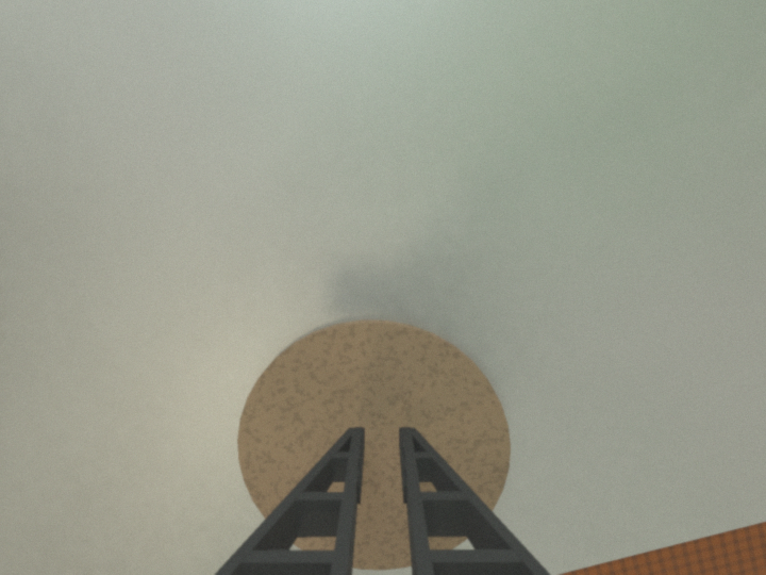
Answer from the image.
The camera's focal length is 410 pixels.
For the fingers to line up with the surface at (117, 523), the hand should shift 110 millimetres left.
Looking down the gripper's axis, the fingertips are behind the coaster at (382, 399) by 7 millimetres.
From the fingertips, the distance to the surface at (70, 29) comes to 172 millimetres.
